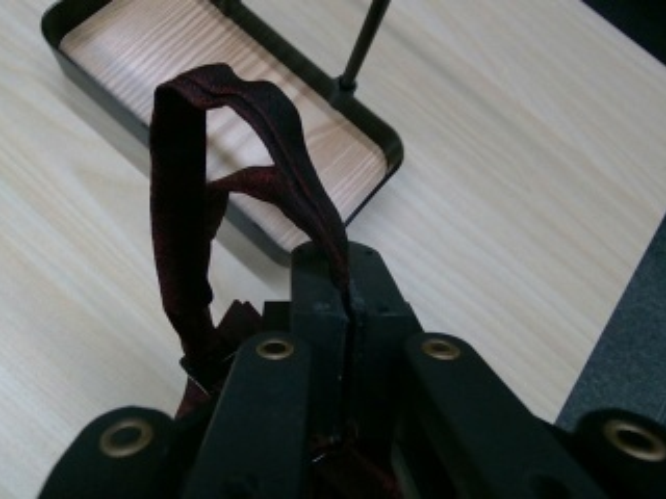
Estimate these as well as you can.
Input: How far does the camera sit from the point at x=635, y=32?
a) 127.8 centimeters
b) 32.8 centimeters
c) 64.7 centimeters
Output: a) 127.8 centimeters
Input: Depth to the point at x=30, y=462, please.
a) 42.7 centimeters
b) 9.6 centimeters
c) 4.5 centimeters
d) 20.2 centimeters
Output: d) 20.2 centimeters
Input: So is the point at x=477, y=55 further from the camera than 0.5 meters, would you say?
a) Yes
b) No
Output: b) No
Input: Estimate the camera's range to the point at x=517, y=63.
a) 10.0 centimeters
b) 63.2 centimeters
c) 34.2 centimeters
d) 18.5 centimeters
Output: c) 34.2 centimeters
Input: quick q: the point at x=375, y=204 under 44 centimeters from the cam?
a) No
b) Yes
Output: b) Yes
